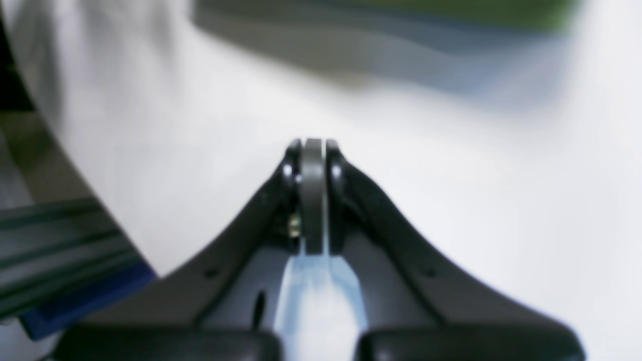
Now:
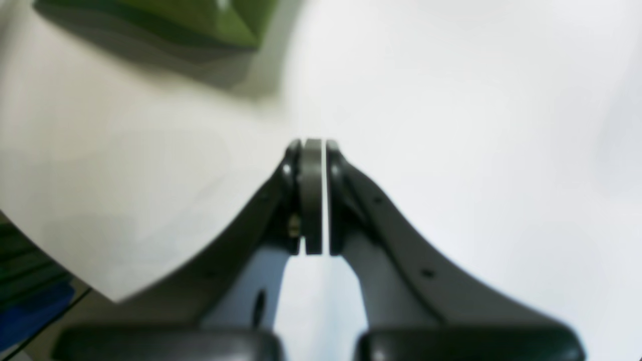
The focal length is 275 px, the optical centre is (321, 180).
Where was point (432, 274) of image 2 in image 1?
on the gripper
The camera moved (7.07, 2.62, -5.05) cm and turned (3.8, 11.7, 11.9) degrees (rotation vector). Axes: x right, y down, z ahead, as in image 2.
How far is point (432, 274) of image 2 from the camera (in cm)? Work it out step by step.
In image 1: it moves with the camera, so can't triangulate
Depth ≈ 5.9 cm
